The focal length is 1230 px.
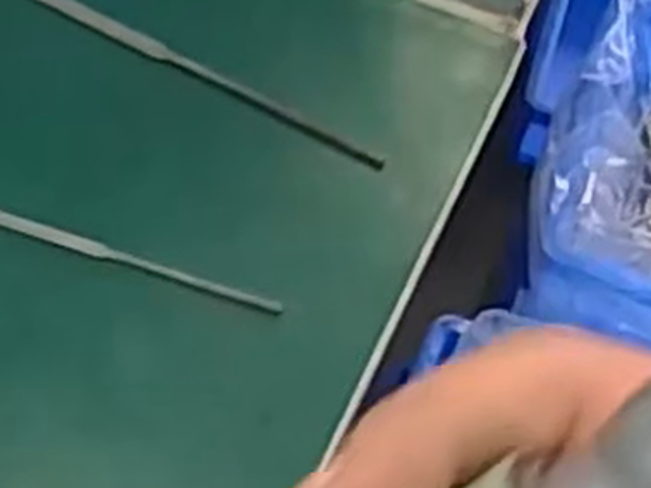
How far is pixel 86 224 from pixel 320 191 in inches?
3.08

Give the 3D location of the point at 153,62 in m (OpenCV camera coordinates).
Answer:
(-0.061, -0.065, 0.434)

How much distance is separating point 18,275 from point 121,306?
35 mm

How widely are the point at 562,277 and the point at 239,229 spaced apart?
0.54 metres

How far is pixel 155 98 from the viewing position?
1.397 ft

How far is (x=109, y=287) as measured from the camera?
388mm

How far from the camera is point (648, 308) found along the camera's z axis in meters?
0.90

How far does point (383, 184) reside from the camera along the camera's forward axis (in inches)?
16.43

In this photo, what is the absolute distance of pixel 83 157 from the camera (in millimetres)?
409

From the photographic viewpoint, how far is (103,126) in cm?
41.6

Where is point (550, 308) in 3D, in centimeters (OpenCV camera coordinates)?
(15.4, 4.4, 91.3)

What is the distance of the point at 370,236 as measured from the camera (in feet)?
1.33

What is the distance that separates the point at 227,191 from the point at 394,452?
0.26 m

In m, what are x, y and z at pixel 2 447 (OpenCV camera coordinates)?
(-0.097, 0.062, 0.366)

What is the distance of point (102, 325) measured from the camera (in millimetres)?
383

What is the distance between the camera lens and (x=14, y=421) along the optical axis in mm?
370
